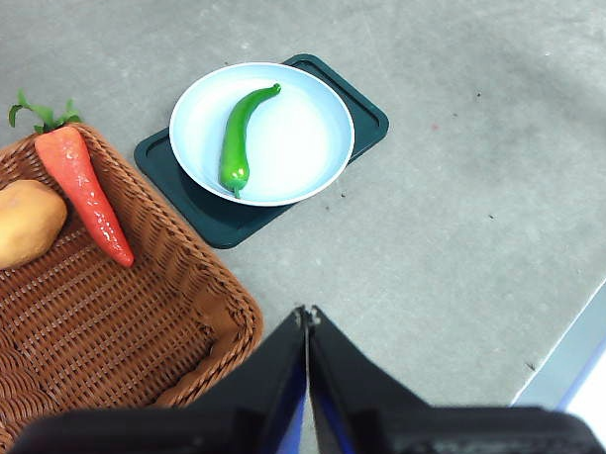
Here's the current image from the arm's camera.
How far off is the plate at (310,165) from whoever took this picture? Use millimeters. About 502 mm.
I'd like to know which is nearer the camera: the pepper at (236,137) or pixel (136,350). Pixel (136,350).
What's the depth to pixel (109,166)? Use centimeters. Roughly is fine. About 42 cm.
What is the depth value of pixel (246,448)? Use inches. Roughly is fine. About 2 in.
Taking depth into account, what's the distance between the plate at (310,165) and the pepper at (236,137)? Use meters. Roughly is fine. About 0.09 m.
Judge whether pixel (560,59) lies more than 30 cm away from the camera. Yes.
